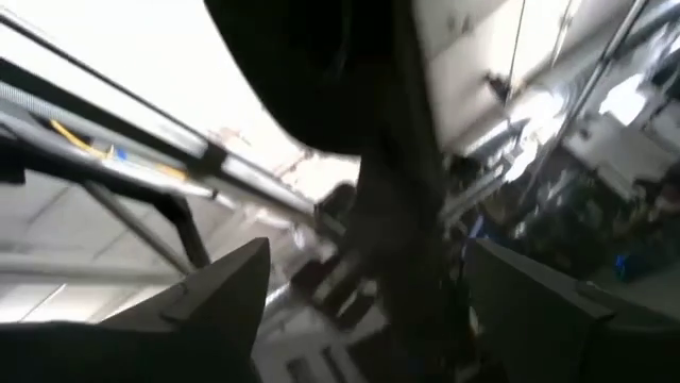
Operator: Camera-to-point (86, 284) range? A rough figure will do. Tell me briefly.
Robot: Its depth is about 257 cm.
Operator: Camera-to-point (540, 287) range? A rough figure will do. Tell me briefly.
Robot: Its depth is about 7 cm.
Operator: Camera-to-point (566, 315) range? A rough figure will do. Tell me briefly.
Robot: Its depth is about 6 cm.
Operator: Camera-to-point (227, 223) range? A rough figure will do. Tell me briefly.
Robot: Its depth is about 372 cm.
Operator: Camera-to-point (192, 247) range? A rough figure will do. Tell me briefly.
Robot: Its depth is about 77 cm.
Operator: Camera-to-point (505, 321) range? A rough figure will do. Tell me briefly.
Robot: Its depth is about 8 cm.
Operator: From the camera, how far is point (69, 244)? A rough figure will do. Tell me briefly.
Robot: About 252 cm from the camera.
